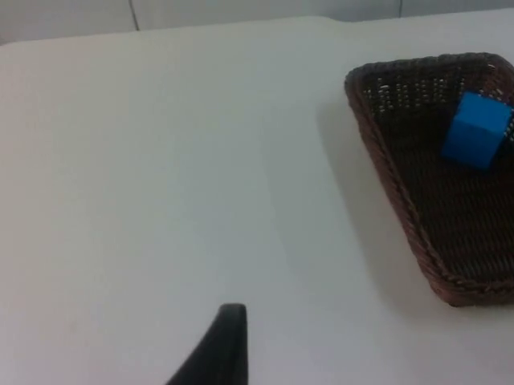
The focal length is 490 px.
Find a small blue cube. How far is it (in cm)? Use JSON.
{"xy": [480, 120], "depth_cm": 48.2}
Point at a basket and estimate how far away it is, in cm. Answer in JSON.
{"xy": [454, 208], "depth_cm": 48.4}
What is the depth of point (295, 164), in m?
0.538
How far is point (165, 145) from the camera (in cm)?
55.6
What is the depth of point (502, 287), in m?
0.369
